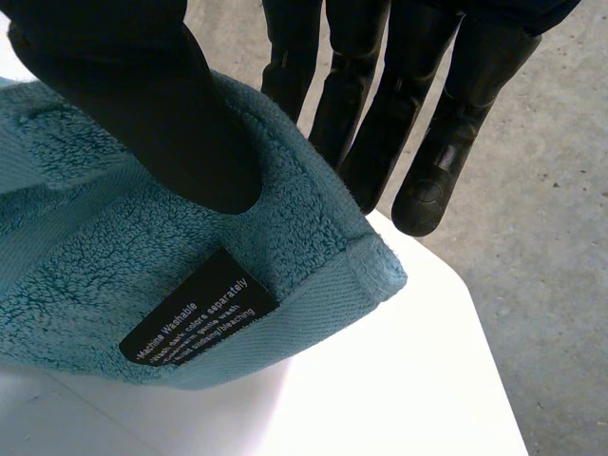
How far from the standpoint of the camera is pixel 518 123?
1.872 feet

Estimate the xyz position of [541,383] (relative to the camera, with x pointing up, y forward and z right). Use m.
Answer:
(-0.307, 0.718, 0.468)

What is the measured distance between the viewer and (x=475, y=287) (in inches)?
26.73

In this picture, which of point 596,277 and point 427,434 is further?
point 596,277

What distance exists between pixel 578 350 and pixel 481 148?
0.423 metres

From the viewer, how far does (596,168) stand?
1.866 ft

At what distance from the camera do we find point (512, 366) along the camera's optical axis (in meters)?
0.719

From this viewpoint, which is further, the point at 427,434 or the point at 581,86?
the point at 581,86

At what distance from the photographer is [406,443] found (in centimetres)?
27.8

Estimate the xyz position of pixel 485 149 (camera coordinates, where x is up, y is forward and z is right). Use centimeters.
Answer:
(12.0, 59.4, 29.5)

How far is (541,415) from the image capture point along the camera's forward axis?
74.5 cm

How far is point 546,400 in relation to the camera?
2.393 ft

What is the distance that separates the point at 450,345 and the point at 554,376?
44.1 cm

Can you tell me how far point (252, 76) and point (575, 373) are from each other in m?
0.803

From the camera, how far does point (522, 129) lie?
57.3 cm

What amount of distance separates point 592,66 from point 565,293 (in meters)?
0.367
